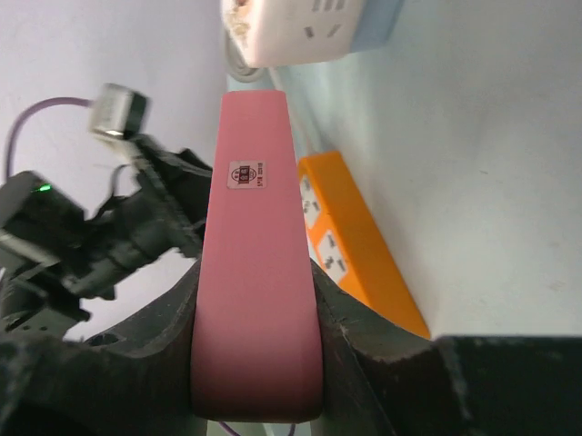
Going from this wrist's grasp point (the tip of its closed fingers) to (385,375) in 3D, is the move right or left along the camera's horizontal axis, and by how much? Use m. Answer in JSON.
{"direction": "right", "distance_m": 0.028}

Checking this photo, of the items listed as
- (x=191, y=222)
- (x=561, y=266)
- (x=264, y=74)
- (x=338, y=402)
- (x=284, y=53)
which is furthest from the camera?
(x=264, y=74)

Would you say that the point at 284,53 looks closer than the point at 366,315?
No

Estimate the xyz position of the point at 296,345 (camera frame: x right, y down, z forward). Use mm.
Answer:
(1, 30, 93)

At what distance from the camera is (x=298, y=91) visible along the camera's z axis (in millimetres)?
353

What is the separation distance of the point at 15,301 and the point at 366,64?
1.075 ft

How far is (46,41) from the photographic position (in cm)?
53.3

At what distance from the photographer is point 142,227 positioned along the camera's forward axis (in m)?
0.31

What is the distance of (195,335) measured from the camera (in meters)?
0.09

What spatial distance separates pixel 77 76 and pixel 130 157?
391 millimetres

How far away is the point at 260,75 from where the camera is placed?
1.288 ft

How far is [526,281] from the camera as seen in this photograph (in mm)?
177

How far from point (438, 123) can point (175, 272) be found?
69.3cm

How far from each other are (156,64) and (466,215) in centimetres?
56.1

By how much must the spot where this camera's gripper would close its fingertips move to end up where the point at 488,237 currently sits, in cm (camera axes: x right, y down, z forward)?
(10.5, -0.9, 4.2)

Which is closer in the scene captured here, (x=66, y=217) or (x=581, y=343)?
(x=581, y=343)

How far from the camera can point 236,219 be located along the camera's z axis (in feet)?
0.40

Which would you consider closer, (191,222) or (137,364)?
(137,364)

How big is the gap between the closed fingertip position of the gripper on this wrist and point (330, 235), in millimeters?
141

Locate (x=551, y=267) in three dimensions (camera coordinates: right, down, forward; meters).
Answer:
(0.104, 0.020, 0.165)

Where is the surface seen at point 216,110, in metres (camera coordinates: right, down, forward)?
(-0.131, -0.190, 0.680)

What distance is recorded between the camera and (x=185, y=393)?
9.0cm

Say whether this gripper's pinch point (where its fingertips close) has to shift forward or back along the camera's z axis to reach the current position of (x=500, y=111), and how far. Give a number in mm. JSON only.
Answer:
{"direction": "forward", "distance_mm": 21}

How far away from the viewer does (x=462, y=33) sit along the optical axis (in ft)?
0.59

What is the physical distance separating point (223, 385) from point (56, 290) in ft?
0.96

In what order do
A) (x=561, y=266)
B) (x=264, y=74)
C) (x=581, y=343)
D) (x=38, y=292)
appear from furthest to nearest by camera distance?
(x=264, y=74) > (x=38, y=292) > (x=561, y=266) > (x=581, y=343)

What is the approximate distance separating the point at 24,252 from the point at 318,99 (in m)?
0.26
